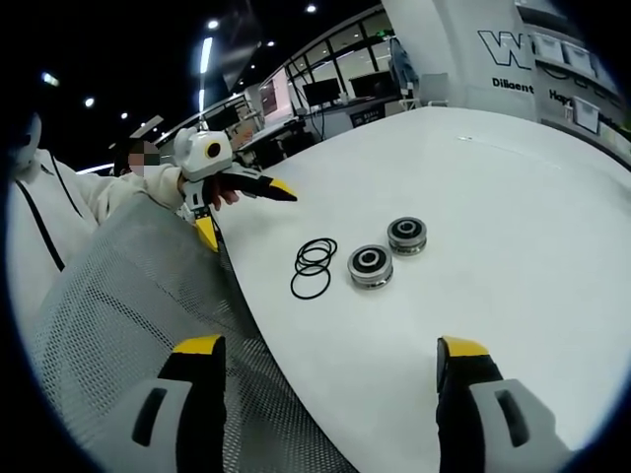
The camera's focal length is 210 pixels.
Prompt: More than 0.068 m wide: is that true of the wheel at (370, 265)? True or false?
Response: False.

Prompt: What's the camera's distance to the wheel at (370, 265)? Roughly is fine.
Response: 7 in.

